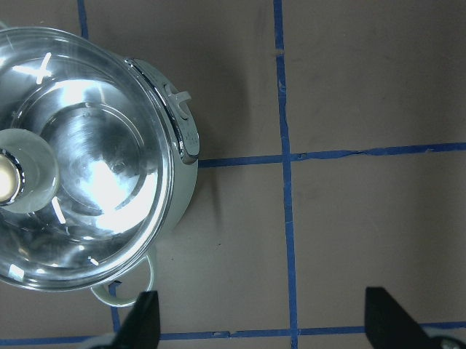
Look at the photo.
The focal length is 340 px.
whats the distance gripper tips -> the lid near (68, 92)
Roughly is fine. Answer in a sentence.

The fingertips are 31 centimeters from the lid near (68, 92).

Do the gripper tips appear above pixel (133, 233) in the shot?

No.

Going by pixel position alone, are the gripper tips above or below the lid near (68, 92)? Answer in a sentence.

In the image, the gripper tips are below the lid near (68, 92).

